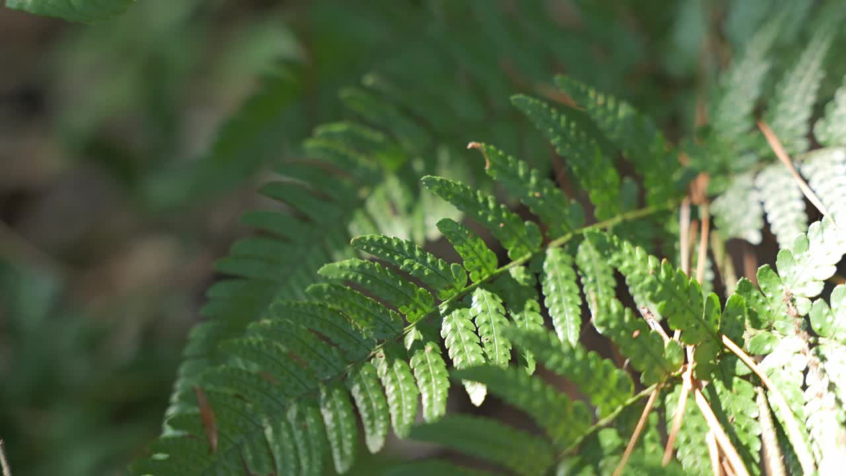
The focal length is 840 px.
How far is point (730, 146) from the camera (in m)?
0.435
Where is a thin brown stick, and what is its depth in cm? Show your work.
Position in the image: (782, 405)
Edges: (724, 335), (814, 469)
Apparent size = sqrt((814 - 724)**2 + (469 - 335)**2) = 161 px
True size ~ 6.1 cm
Depth = focal length * true size / apparent size = 840 * 6.1 / 161 = 31.8 cm
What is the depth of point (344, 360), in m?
0.357
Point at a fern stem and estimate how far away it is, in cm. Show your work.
Position in the image: (519, 262)
Edges: (346, 369), (676, 199)
Apparent size = sqrt((676 - 346)**2 + (369 - 199)**2) = 371 px
True size ~ 17.0 cm
Depth = focal length * true size / apparent size = 840 * 17.0 / 371 = 38.5 cm
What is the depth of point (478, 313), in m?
0.352
